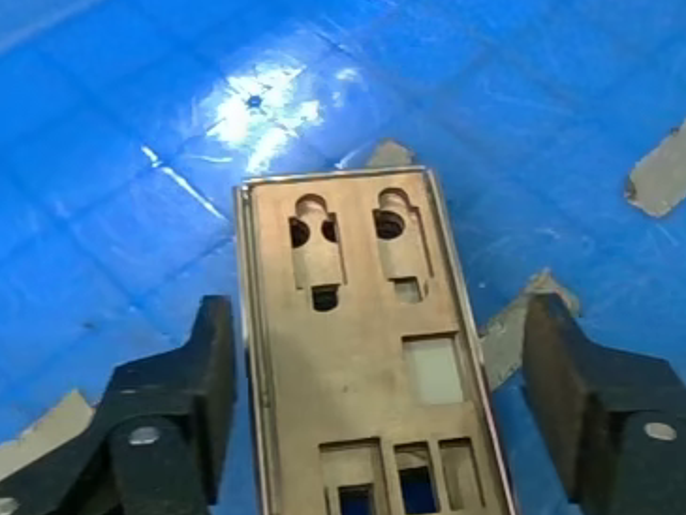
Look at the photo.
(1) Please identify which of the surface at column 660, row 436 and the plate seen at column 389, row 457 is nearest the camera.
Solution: the surface at column 660, row 436
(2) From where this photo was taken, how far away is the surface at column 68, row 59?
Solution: approximately 24.5 centimetres
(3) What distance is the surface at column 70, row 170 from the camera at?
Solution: approximately 22.1 centimetres
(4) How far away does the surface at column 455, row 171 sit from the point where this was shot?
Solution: approximately 22.2 centimetres
